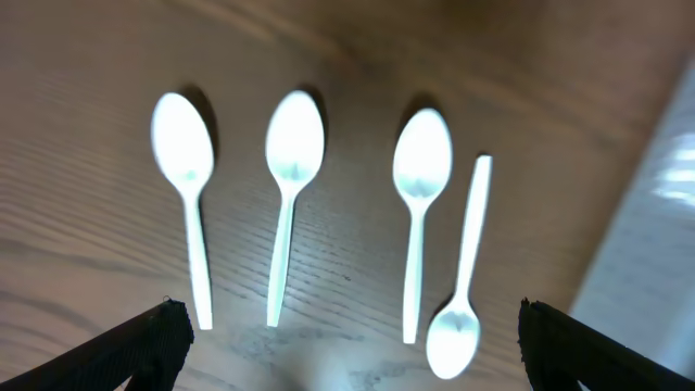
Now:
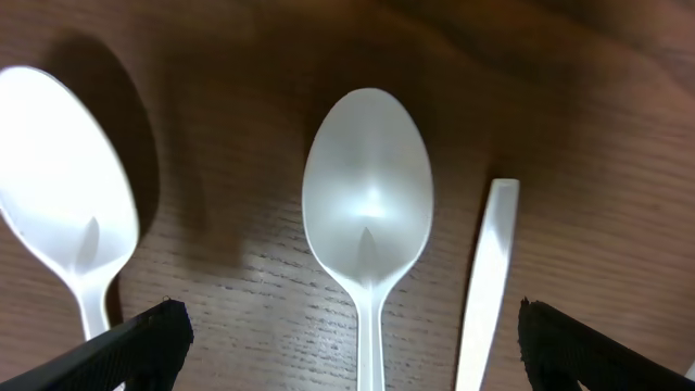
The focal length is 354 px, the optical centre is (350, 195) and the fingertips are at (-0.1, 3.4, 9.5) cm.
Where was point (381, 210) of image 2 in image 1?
[427, 169]
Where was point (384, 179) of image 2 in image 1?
[430, 154]
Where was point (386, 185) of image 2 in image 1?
[430, 157]
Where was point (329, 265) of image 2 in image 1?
[402, 189]
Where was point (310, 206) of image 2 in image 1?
[396, 164]
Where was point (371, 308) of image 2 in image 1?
[419, 214]
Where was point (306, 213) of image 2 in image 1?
[395, 166]
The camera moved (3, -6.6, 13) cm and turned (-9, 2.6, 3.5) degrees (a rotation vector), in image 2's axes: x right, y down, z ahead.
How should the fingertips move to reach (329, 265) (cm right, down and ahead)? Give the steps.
Same point in image 1: (402, 189)
Lens distortion: small
Without the rotation = (402, 189) rotated by (9, -2.6, -3.5) degrees = (384, 130)
Parallax in y = 130 - 265 = -135 px
Pixels from centre = 130 - 195 = -65 px
Depth = (focal length · move down - pixels from centre · move ahead) / parallax = (354 · (-6.6) - (-65) · 13) / (-135) = (-2336.4 - (-845)) / (-135) = -1491.4 / (-135) = 11.0 cm
Right of the camera = (x - centre x) · depth / focal length = (329 - 350) · 11.0 / 354 = -0.7 cm
Down from the camera = (y - centre y) · depth / focal length = (265 - 195) · 11.0 / 354 = 2.2 cm
From the fingertips = (right, down, depth) - fingertips = (-0.7, 2.2, 11.0) - (-0.1, 3.4, 9.5) = (-0.6, -1.2, 1.5) cm
Is that point where the fingertips would close? no
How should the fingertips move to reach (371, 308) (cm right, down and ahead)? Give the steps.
Same point in image 1: (419, 214)
Lens distortion: small
Without the rotation = (419, 214) rotated by (9, -2.6, -3.5) degrees = (402, 155)
Parallax in y = 155 - 308 = -153 px
Pixels from centre = 155 - 195 = -40 px
Depth = (focal length · move down - pixels from centre · move ahead) / parallax = (354 · (-6.6) - (-40) · 13) / (-153) = (-2336.4 - (-520)) / (-153) = -1816.4 / (-153) = 11.9 cm
Right of the camera = (x - centre x) · depth / focal length = (371 - 350) · 11.9 / 354 = 0.7 cm
Down from the camera = (y - centre y) · depth / focal length = (308 - 195) · 11.9 / 354 = 3.8 cm
From the fingertips = (right, down, depth) - fingertips = (0.7, 3.8, 11.9) - (-0.1, 3.4, 9.5) = (0.8, 0.4, 2.4) cm
Is that point where the fingertips would close? no
